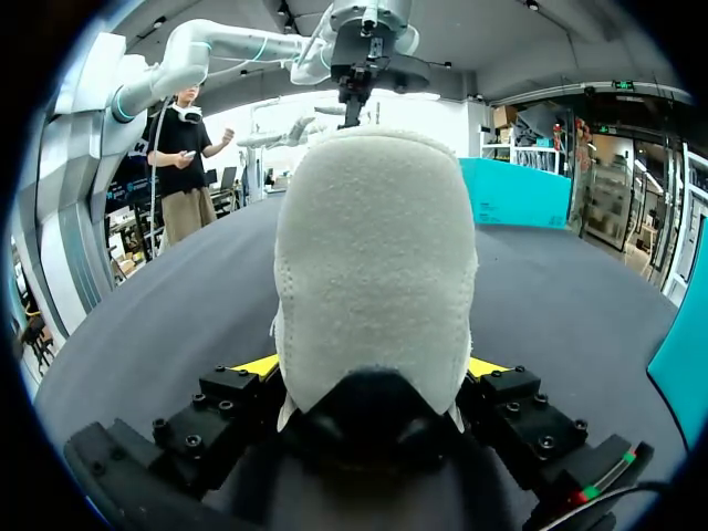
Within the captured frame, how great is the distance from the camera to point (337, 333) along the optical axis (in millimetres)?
63

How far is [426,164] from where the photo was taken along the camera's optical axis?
64 millimetres

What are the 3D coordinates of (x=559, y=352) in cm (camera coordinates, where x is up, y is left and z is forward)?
(-6.0, -14.1, 12.4)

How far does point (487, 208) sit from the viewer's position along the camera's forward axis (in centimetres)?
41.4

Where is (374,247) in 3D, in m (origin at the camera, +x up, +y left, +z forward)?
(0.007, -0.001, 0.063)

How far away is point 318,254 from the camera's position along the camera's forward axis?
2.52 inches

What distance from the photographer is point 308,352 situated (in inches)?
2.57

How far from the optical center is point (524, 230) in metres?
0.404

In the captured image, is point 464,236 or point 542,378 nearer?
point 464,236

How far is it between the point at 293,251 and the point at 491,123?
576.3 centimetres

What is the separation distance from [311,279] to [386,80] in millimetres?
252

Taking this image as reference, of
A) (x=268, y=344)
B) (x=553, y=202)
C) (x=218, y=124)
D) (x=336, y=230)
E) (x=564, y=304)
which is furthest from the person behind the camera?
(x=218, y=124)

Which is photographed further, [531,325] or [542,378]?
[531,325]

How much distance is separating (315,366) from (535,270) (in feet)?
0.963

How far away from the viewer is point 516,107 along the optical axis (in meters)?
3.241

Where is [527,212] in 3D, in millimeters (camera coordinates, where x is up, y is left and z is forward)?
(131, -345, 421)

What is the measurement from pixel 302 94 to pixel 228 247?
197.23 inches

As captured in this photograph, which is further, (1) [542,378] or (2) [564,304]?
(2) [564,304]

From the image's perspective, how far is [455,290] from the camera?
0.067 meters

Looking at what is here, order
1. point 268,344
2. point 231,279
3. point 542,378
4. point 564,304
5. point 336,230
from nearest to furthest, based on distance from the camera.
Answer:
point 336,230
point 542,378
point 268,344
point 564,304
point 231,279

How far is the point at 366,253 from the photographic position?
0.206ft

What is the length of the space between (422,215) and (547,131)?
3692 millimetres

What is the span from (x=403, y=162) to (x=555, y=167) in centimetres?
359.3
